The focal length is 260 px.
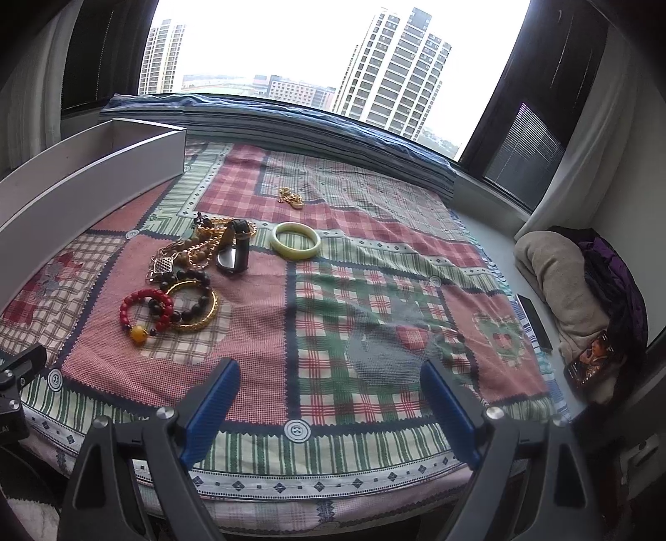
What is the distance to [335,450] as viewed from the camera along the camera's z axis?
19.2cm

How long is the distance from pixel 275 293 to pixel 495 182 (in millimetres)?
1108

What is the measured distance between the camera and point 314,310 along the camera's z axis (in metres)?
0.297

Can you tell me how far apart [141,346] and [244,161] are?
18.92 inches

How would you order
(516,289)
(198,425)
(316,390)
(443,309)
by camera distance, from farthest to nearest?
(516,289) > (443,309) > (316,390) > (198,425)

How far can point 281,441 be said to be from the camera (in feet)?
0.610

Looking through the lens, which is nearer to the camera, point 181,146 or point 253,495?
point 253,495

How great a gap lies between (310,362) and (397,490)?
0.155 m

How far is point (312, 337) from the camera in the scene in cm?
27.3

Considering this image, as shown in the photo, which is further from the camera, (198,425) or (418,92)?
(418,92)

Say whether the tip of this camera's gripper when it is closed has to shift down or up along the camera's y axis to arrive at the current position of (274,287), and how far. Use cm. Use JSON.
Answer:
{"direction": "up", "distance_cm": 3.7}

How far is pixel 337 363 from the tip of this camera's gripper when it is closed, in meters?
0.135

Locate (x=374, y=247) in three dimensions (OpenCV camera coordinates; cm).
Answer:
(7.6, -6.9, 42.9)

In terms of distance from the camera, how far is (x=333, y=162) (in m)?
0.643

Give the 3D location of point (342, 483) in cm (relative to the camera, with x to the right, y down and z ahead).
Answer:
(1.1, 16.5, 17.0)

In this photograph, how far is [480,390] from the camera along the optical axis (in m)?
0.286

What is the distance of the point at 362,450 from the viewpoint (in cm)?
19.7

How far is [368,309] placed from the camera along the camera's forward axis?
1.081 ft

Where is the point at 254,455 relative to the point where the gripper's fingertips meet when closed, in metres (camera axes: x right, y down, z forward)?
(-0.062, 0.100, 0.040)

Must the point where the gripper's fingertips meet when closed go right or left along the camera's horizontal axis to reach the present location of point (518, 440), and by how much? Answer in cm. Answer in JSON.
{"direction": "right", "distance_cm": 5.6}

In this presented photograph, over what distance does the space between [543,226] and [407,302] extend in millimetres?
885

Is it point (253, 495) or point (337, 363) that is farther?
point (337, 363)

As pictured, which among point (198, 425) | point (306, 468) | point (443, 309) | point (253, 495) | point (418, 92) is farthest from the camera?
point (418, 92)

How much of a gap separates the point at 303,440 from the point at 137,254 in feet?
0.986

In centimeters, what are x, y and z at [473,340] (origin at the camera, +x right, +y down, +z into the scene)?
(22.2, 8.1, 34.3)

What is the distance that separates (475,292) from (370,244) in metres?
0.225

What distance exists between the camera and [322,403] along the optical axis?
8.83 inches
